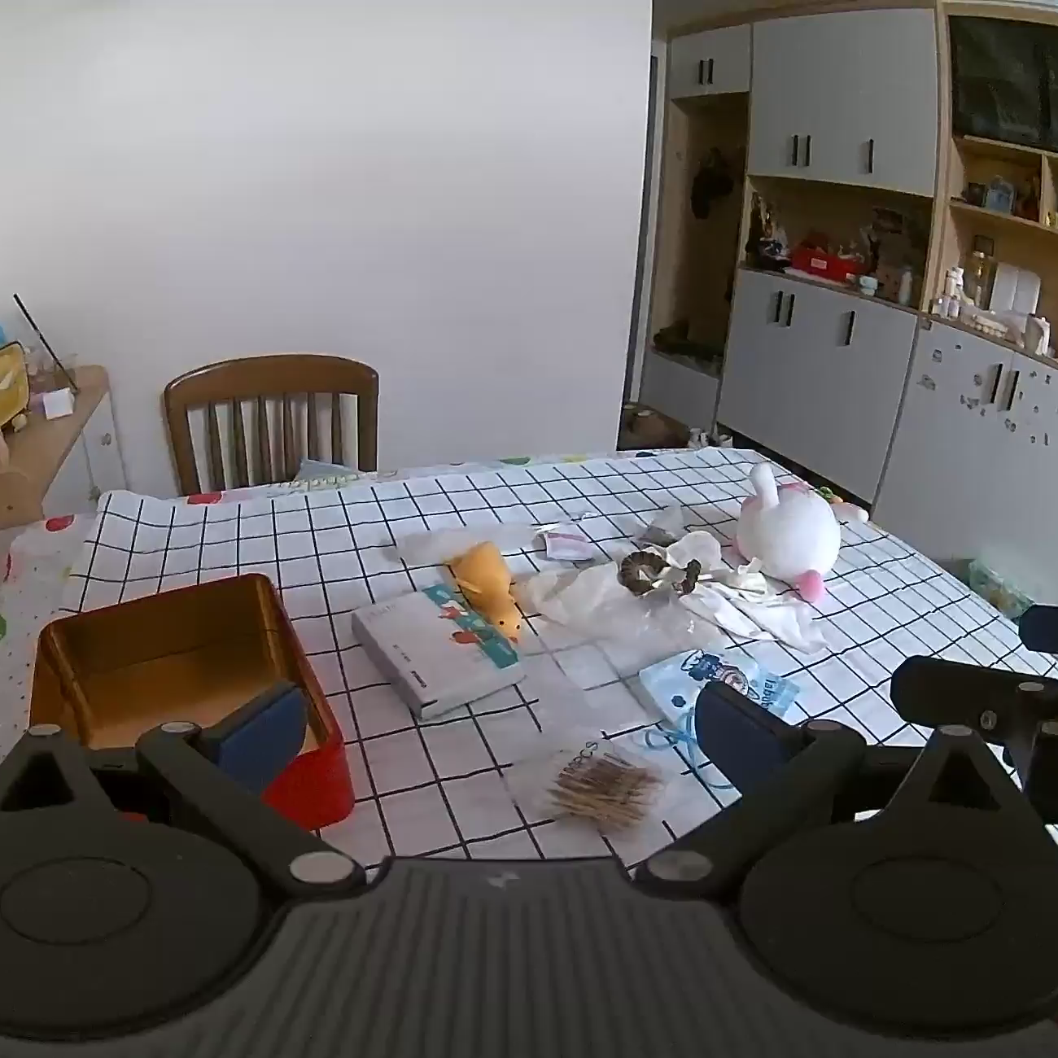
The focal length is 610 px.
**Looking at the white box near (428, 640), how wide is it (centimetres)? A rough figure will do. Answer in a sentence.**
The estimated width of the white box near (428, 640) is 9 cm.

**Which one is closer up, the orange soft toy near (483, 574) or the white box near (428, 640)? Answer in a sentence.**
Comparing the orange soft toy near (483, 574) and the white box near (428, 640), the smaller distance from the camera belongs to the white box.

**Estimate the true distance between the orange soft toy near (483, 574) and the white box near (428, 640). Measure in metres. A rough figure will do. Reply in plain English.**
Straight-line distance, the orange soft toy near (483, 574) to the white box near (428, 640): 0.09 m.

